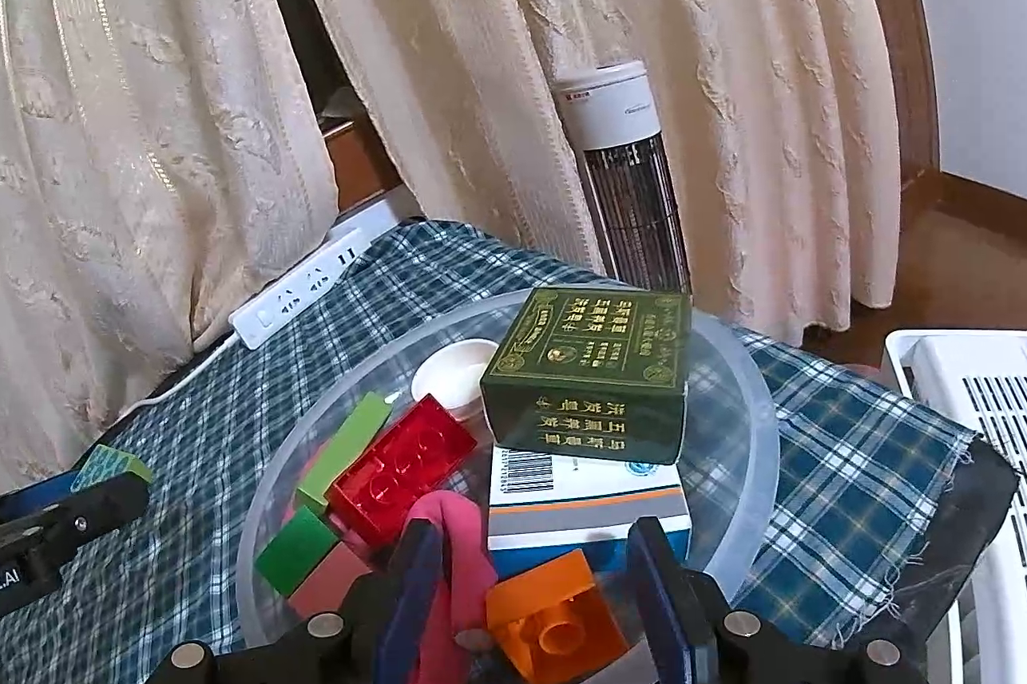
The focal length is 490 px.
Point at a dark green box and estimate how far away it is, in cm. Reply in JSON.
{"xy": [584, 375], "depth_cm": 15.3}
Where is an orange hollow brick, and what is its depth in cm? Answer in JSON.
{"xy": [549, 616], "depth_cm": 12.3}
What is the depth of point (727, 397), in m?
0.17
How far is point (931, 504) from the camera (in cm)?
12.6
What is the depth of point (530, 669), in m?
0.13
